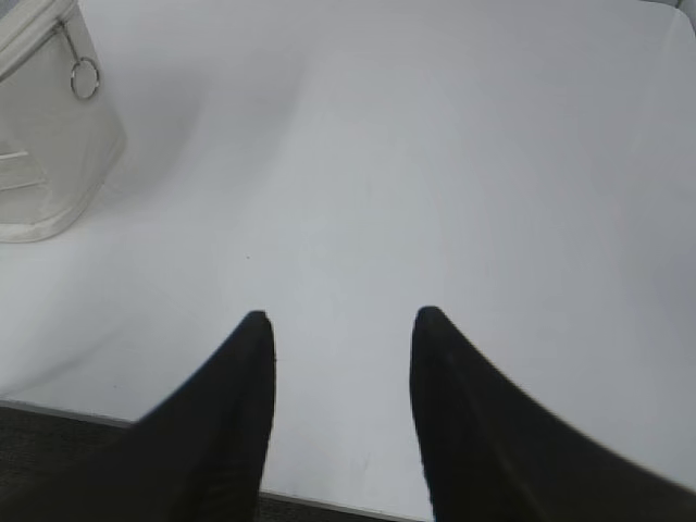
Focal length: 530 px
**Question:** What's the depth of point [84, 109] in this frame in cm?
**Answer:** About 38.8 centimetres.

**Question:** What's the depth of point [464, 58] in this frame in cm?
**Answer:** About 51.5 centimetres.

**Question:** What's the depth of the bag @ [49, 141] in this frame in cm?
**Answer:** About 35.9 centimetres.

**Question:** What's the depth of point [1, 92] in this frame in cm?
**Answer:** About 31.2 centimetres.

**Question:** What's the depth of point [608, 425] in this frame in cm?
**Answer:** About 30.7 centimetres.

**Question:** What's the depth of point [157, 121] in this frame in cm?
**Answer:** About 46.3 centimetres.

